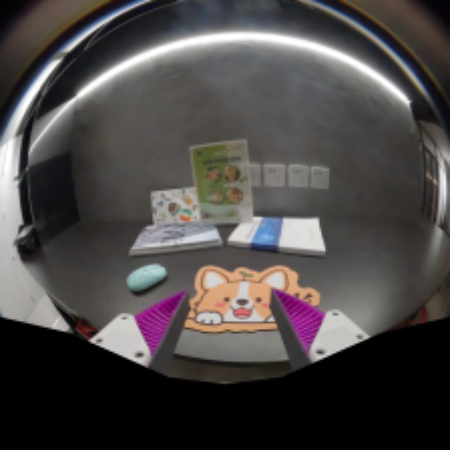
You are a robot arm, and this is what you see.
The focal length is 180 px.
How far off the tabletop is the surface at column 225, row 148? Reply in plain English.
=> The surface at column 225, row 148 is 12 in above the tabletop.
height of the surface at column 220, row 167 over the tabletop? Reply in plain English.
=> Relative to the tabletop, the height of the surface at column 220, row 167 is 9 in.
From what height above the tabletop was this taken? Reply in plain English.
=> The camera is 10 in above the tabletop.
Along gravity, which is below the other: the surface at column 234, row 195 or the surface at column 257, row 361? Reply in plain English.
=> Of the surface at column 234, row 195 and the surface at column 257, row 361, the surface at column 257, row 361 is lower.
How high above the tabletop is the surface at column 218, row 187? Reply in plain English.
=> The surface at column 218, row 187 is 6 in above the tabletop.
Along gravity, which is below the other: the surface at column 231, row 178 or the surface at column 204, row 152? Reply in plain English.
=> The one that's lower is the surface at column 231, row 178.
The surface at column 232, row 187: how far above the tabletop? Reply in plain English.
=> Relative to the tabletop, the height of the surface at column 232, row 187 is 6 in.
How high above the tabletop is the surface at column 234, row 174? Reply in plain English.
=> Measured up from the tabletop, the surface at column 234, row 174 is at 8 in.
